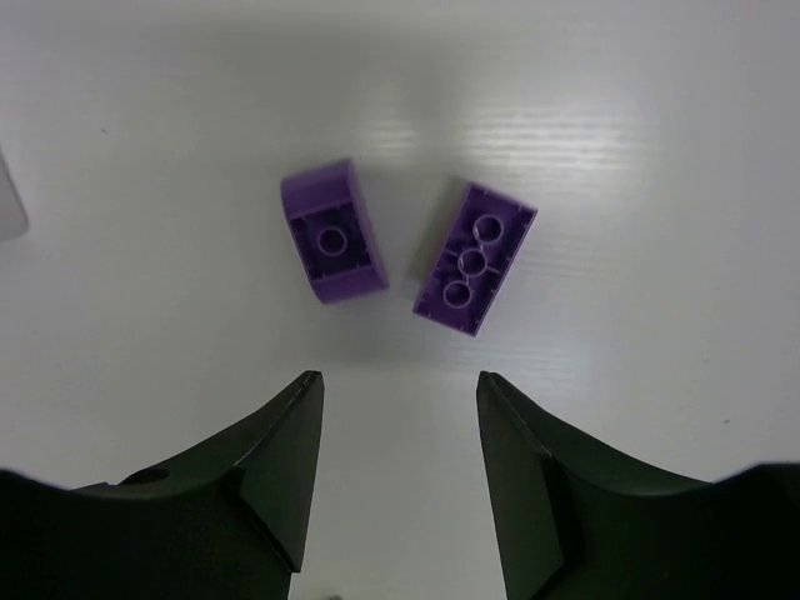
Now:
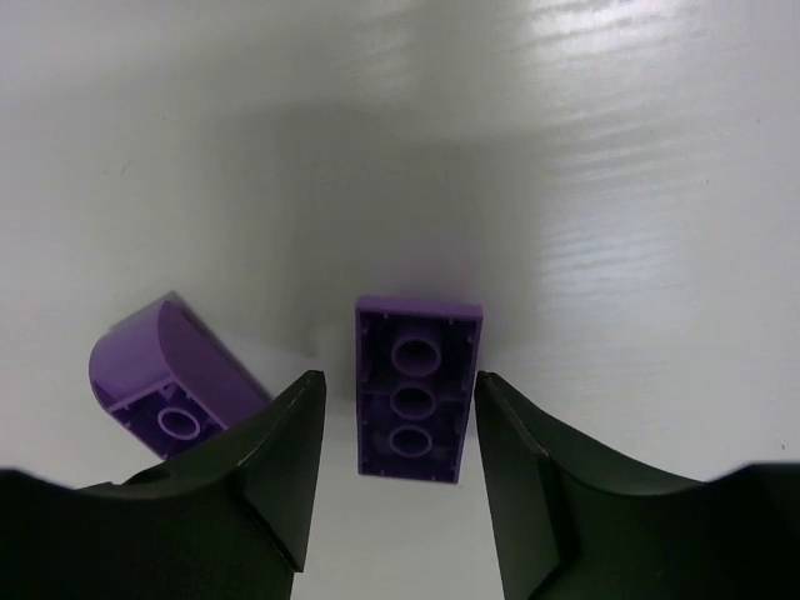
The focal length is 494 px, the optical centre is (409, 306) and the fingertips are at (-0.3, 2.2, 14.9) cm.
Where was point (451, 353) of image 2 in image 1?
[510, 232]
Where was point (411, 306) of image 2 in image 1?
[501, 193]
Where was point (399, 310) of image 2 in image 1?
[493, 193]
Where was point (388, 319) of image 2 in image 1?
[485, 195]
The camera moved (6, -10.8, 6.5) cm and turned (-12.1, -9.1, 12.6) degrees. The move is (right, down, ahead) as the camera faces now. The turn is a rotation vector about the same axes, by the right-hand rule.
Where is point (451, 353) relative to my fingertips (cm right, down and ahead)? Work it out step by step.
Same point in image 1: (510, 232)
Lens distortion: small
Without the rotation = (510, 232) rotated by (12.1, 9.1, -12.6) degrees = (571, 82)
Shift in y = 82 − 353 = -271 px
Pixels from centre = 82 − 306 = -224 px
Depth = (focal length × move down − pixels from centre × move ahead) ÷ shift = (494 × (-10.8) − (-224) × 6.5) ÷ (-271) = (-5335.2 − (-1456)) ÷ (-271) = -3879.2 ÷ (-271) = 14.3 cm
Right of the camera = (x − centre x) × depth ÷ focal length = (451 − 409) × 14.3 ÷ 494 = 1.2 cm
Down from the camera = (y − centre y) × depth ÷ focal length = (353 − 306) × 14.3 ÷ 494 = 1.4 cm
Offset = (right, down, depth) − fingertips = (1.2, 1.4, 14.3) − (-0.3, 2.2, 14.9) = (1.5, -0.8, -0.6) cm
Would the fingertips close on that exact spot? yes
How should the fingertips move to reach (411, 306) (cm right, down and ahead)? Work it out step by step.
Same point in image 1: (501, 193)
Lens distortion: small
Without the rotation = (501, 193) rotated by (12.1, 9.1, -12.6) degrees = (553, 39)
Shift in y = 39 − 306 = -267 px
Pixels from centre = 39 − 306 = -267 px
Depth = (focal length × move down − pixels from centre × move ahead) ÷ shift = (494 × (-10.8) − (-267) × 6.5) ÷ (-267) = (-5335.2 − (-1735.5)) ÷ (-267) = -3599.7 ÷ (-267) = 13.5 cm
Right of the camera = (x − centre x) × depth ÷ focal length = (411 − 409) × 13.5 ÷ 494 = 0.1 cm
Down from the camera = (y − centre y) × depth ÷ focal length = (306 − 306) × 13.5 ÷ 494 = 0.0 cm
Offset = (right, down, depth) − fingertips = (0.1, 0.0, 13.5) − (-0.3, 2.2, 14.9) = (0.4, -2.2, -1.4) cm
Would the fingertips close on that exact spot? no
